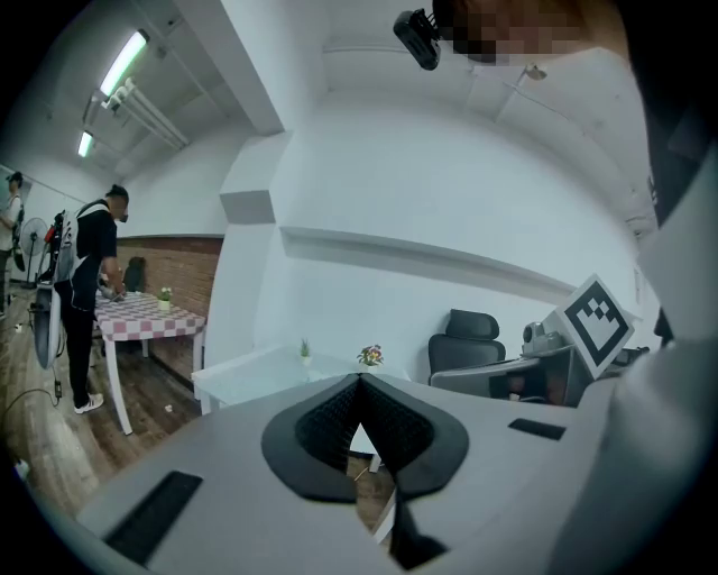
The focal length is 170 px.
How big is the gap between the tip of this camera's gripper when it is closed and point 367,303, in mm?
933

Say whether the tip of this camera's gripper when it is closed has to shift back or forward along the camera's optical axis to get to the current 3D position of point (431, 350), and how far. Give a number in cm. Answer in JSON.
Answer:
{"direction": "forward", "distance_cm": 76.9}

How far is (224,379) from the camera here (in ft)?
1.47

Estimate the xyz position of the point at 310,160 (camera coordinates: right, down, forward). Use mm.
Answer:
(-343, -912, 1006)

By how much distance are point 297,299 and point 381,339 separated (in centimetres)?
59.6

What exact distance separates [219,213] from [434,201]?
161.9 cm

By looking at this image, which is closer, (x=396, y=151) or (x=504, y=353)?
(x=504, y=353)

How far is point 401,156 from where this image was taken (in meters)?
0.96

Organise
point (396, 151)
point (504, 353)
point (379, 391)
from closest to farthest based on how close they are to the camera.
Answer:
1. point (379, 391)
2. point (504, 353)
3. point (396, 151)

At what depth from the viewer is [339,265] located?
42.60 inches

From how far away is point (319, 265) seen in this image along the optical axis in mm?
1090

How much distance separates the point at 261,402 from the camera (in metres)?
0.06

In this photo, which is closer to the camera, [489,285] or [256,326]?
[256,326]

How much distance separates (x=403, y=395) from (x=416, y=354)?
103.5 cm

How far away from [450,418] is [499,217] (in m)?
1.34

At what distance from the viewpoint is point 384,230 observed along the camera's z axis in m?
0.92

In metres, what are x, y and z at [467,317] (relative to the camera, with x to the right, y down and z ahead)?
(0.663, 0.175, 0.925)

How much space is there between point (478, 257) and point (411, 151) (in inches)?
33.89

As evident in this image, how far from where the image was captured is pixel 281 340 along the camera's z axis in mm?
1037

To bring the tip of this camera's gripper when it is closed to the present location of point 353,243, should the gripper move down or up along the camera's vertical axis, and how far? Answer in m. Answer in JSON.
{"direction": "up", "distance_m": 0.355}

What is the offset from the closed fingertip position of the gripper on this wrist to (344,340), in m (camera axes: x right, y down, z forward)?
(-0.093, 0.269, 0.908)

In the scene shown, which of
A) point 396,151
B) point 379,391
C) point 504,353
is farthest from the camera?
point 396,151

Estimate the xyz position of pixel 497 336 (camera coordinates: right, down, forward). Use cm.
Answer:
(84.8, 29.1, 84.6)

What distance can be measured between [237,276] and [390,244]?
3.210ft

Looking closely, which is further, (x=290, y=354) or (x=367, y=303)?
(x=367, y=303)

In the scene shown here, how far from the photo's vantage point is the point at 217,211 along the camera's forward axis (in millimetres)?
1096

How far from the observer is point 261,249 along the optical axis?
93.3cm
